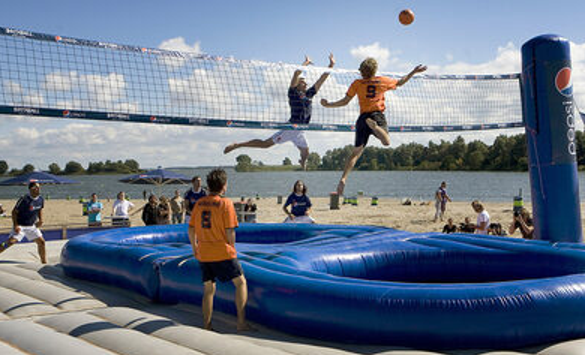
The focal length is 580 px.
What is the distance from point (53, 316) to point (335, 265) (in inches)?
106

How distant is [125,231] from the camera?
832 cm

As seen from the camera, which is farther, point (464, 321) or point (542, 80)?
point (542, 80)

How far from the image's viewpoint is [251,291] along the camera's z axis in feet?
15.2

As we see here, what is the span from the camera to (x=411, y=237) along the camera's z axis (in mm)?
6989

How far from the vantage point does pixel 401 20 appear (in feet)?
22.7

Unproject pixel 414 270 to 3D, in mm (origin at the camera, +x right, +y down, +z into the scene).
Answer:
(1380, 1044, 6473)

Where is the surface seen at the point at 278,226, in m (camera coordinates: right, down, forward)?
(-0.21, 0.75, 8.78)

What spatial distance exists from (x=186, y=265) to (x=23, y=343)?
1.61m

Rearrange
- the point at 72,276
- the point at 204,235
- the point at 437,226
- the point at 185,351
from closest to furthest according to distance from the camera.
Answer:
the point at 185,351
the point at 204,235
the point at 72,276
the point at 437,226

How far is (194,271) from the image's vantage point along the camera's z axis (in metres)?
5.18

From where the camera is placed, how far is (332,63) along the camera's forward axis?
6945mm

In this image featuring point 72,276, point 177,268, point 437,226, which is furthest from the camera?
point 437,226

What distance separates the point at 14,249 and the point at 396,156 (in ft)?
29.4

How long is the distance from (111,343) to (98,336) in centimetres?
24

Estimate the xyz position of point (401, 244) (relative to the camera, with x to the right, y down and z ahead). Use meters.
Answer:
(1.25, 0.77, 6.57)

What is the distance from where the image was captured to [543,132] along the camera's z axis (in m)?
7.17

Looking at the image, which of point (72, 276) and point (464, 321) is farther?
point (72, 276)

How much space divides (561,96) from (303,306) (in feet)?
15.9

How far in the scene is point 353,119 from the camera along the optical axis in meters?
8.81

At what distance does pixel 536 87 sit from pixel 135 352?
5848 mm

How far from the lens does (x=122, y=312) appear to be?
485 centimetres
